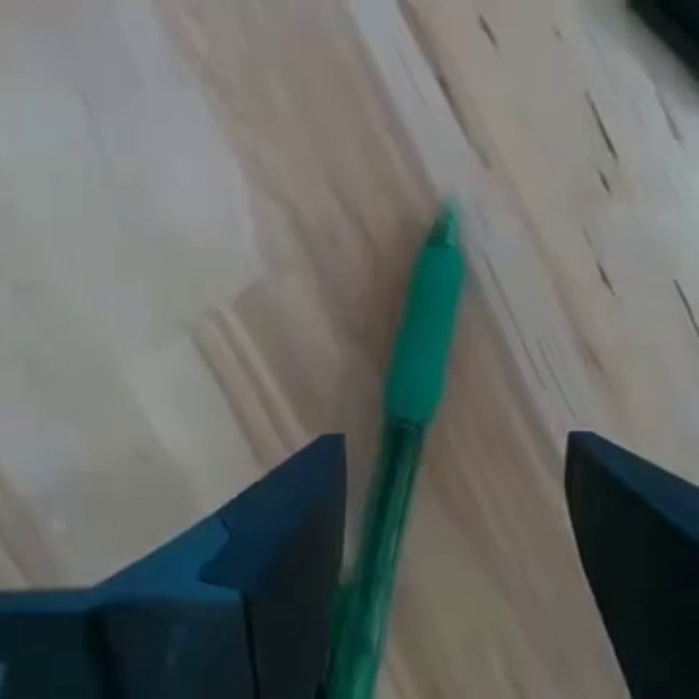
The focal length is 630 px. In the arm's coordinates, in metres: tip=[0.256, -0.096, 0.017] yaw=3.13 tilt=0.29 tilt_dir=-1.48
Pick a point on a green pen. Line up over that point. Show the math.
Green pen: pixel (416, 379)
Where the gripper would land: (457, 428)
Error right in the image ≈ -0.008 m
Error up in the image ≈ 0.011 m
Image right, in the arm's axes = (cos(yaw), sin(yaw)) = (cos(3.13), sin(3.13)) = (-1.000, 0.012)
Image up, in the arm's axes = (-sin(yaw), cos(yaw)) = (-0.012, -1.000)
Move = error right * image right + error up * image up = -0.008 * (-1.000, 0.012) + 0.011 * (-0.012, -1.000) = (0.008, -0.011) m
Target = tip + move = (0.256, -0.096) + (0.008, -0.011) = (0.264, -0.107) m
Distance to move = sqrt(0.008^2 + (-0.011)^2) = 0.014 m
Lined up before the move (within 0.02 m)? 0.014 < 0.02, so yes
